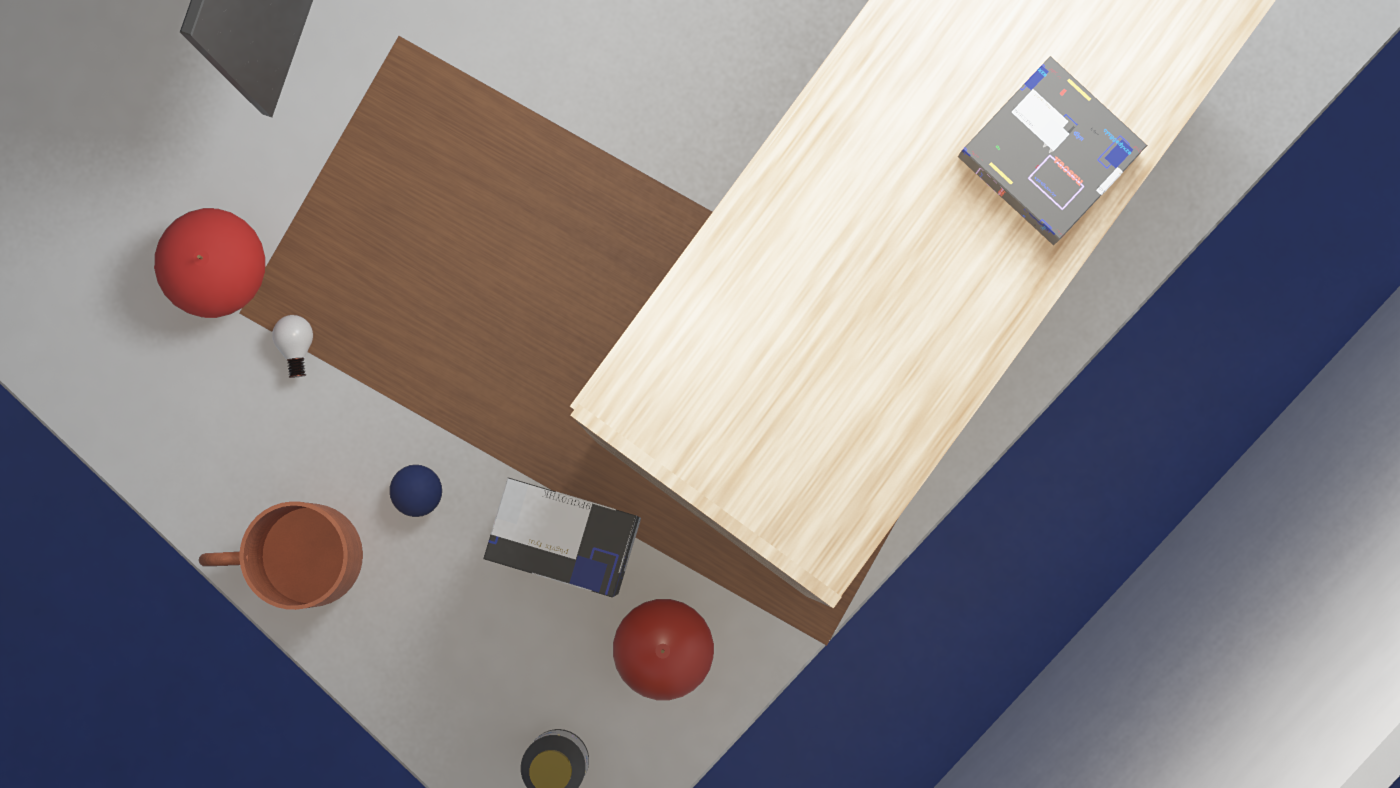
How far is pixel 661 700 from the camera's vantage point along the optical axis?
2.191 m

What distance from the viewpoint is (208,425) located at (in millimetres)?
2202

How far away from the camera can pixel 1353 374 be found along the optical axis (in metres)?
2.887

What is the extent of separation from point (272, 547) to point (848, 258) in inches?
24.89

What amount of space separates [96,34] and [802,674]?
3.933 feet

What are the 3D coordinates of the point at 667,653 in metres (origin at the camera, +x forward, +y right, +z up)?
(2.123, -0.024, -0.191)

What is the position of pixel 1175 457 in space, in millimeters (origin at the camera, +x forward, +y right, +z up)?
(3111, 512, -68)

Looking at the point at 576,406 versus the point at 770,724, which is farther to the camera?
the point at 770,724

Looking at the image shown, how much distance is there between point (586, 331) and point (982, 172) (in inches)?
21.17

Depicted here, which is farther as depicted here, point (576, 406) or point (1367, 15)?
point (1367, 15)

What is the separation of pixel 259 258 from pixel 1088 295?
0.629 metres

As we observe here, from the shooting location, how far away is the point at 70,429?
220.2 cm

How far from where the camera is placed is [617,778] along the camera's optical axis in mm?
2188

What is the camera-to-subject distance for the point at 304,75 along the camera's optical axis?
2217 millimetres

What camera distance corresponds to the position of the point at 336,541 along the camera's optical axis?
2193mm

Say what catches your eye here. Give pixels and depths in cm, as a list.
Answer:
- bottle (555, 761): 207.2 cm

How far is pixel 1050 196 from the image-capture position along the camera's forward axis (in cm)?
173.0

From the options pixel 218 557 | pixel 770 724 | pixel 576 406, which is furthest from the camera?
pixel 770 724
